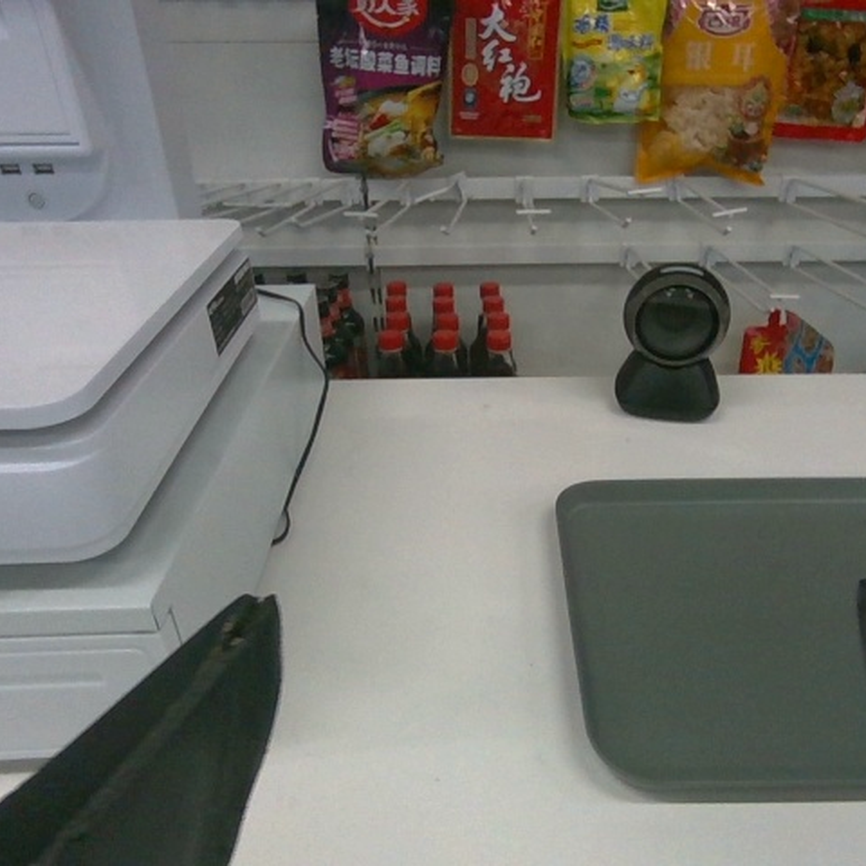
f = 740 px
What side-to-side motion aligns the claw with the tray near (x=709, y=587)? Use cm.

Right 12.5 centimeters.

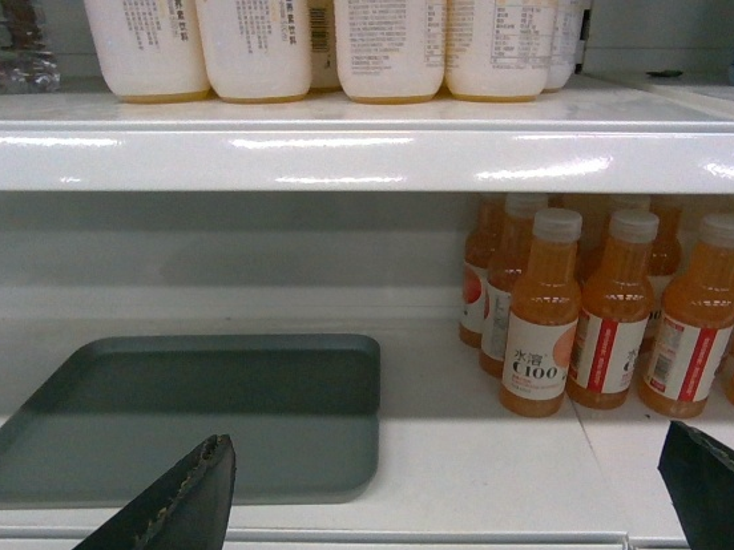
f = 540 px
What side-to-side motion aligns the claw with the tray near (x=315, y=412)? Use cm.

Left 9.6 centimeters.

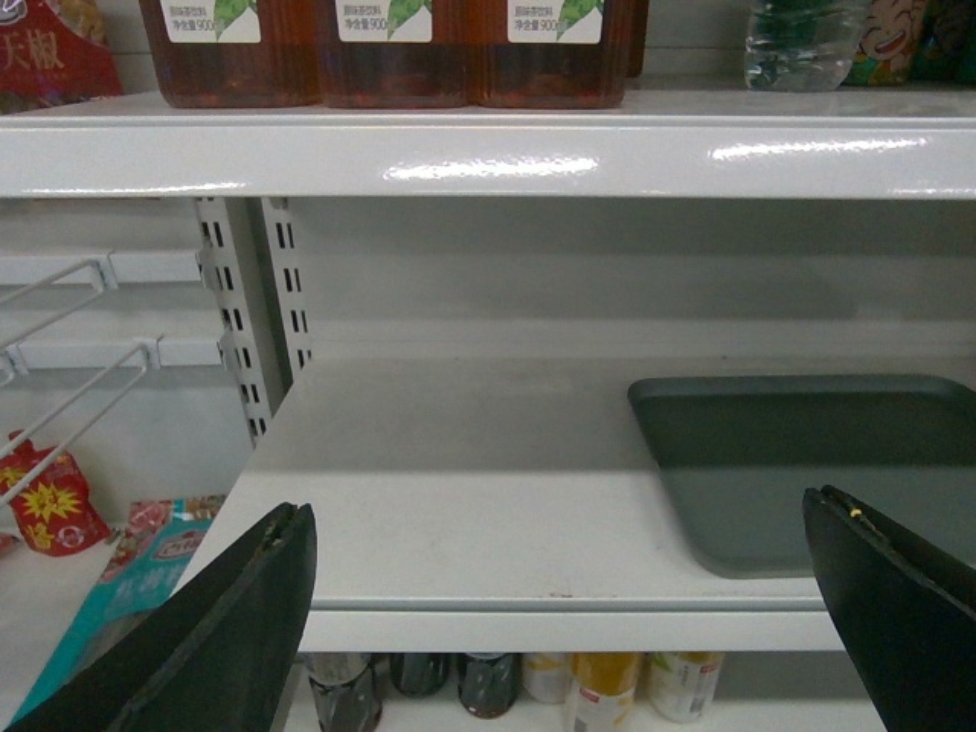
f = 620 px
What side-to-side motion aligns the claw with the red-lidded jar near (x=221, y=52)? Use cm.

Left 13.4 centimeters.

